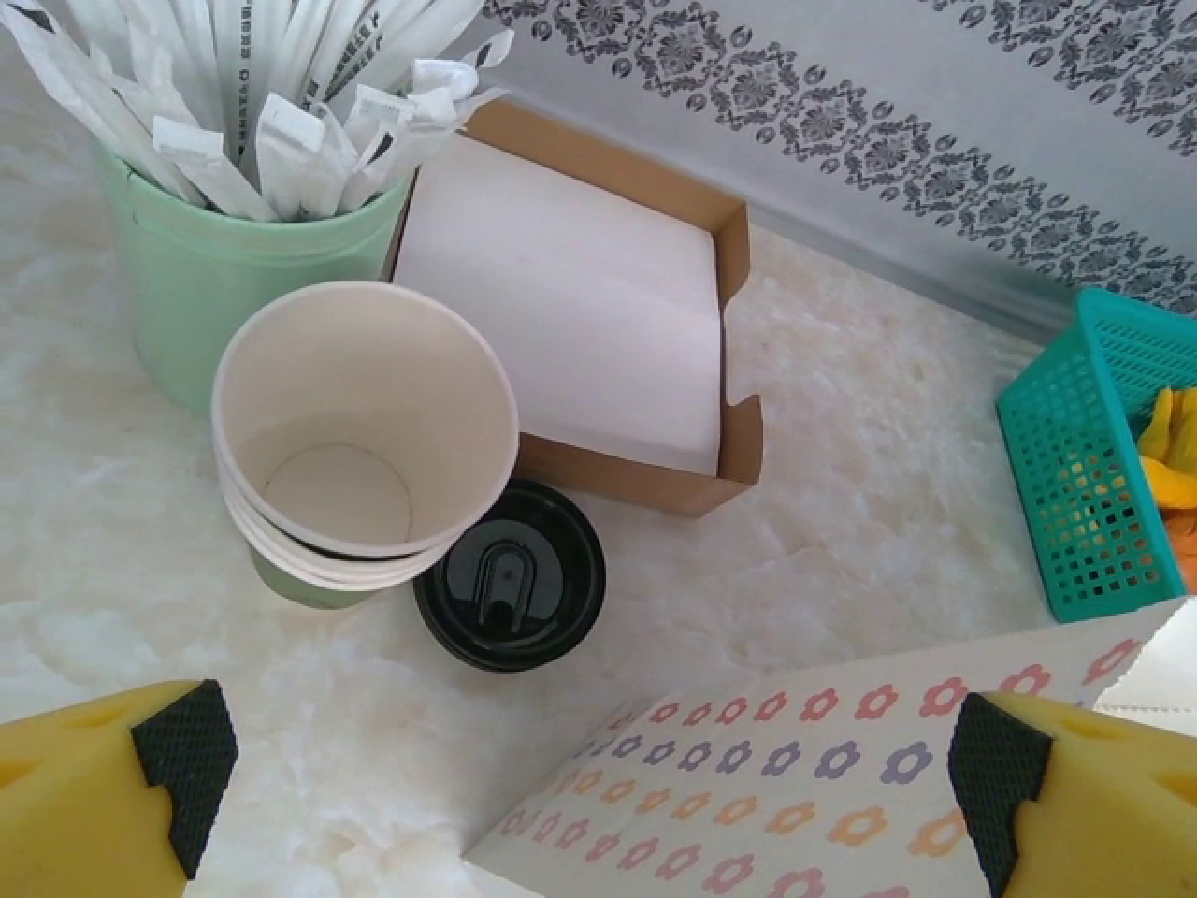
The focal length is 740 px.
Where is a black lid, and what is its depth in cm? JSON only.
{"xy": [513, 597], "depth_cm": 35.6}
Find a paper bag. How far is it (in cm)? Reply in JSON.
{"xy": [799, 784], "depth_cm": 19.4}
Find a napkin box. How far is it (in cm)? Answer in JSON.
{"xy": [505, 126], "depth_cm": 44.0}
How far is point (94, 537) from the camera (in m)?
0.312
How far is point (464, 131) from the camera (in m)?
0.443
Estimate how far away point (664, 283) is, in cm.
46.7
